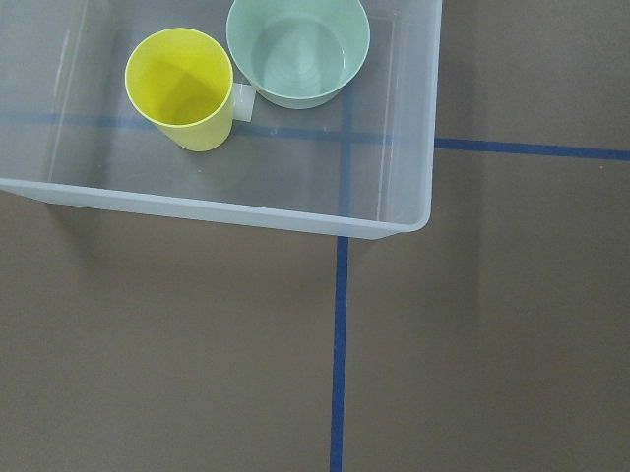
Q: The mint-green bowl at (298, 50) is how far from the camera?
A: Estimated at 42.0 cm.
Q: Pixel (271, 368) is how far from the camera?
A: Estimated at 37.9 cm.
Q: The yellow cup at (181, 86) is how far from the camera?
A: Estimated at 38.9 cm.
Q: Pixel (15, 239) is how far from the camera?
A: Estimated at 38.2 cm.
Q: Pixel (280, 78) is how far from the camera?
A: Estimated at 41.5 cm.
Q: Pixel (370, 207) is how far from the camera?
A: Estimated at 40.4 cm.
